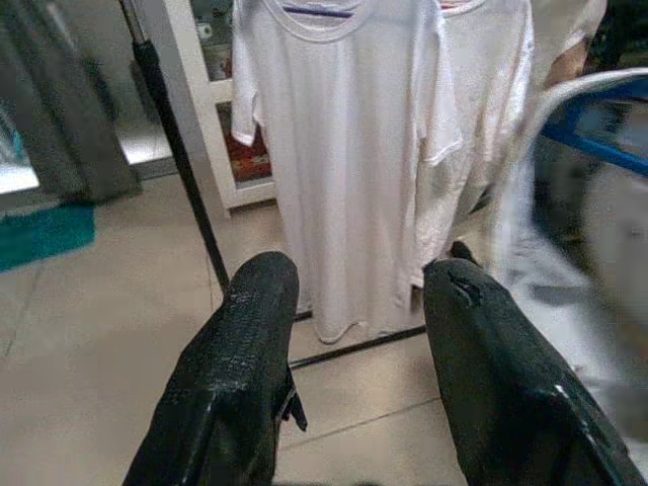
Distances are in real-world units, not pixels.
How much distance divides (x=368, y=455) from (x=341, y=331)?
30.3 centimetres

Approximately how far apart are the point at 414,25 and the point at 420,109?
113 mm

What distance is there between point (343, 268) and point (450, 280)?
0.832m

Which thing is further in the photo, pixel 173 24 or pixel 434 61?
pixel 173 24

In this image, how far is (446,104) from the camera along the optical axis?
1.947 feet

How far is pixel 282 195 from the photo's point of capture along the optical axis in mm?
868

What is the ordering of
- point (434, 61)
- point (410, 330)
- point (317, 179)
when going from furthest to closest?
point (410, 330)
point (317, 179)
point (434, 61)

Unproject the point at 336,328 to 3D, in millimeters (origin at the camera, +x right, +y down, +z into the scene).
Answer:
(21, 215, 1040)

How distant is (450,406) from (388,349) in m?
0.977

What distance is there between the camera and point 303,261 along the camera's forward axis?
971mm

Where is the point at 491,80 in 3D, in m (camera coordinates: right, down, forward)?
(0.245, -0.244, 0.618)

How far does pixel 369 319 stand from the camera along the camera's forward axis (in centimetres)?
100.1

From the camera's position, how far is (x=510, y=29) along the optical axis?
1.887 ft

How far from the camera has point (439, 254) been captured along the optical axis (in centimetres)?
83.3

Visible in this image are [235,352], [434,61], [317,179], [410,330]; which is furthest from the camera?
[410,330]

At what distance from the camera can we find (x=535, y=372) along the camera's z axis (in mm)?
61

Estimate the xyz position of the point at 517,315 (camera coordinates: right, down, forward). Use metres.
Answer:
(0.033, 0.013, 0.072)

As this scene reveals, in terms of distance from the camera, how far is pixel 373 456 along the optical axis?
0.835 m

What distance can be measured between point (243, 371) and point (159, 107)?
0.631 metres

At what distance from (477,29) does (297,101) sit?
295 mm

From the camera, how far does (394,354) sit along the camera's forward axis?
1.011 m

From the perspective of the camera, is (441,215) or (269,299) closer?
(269,299)

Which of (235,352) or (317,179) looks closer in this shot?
(235,352)
